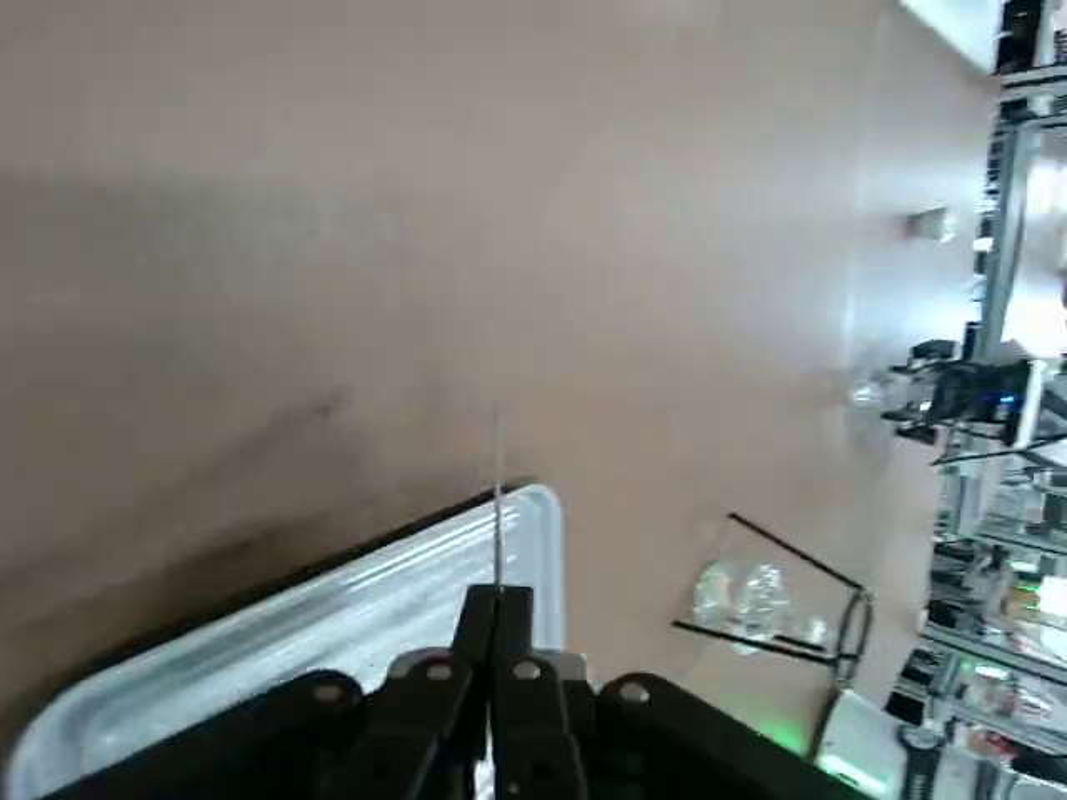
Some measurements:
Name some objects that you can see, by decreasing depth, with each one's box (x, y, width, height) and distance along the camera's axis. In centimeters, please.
clear glass: [849, 368, 65, 44], 80.0 cm
clear glass: [692, 562, 43, 63], 55.3 cm
clear glass: [734, 563, 56, 92], 53.5 cm
clear glass: [790, 615, 40, 33], 52.0 cm
clear plastic tray: [7, 485, 557, 315], 29.0 cm

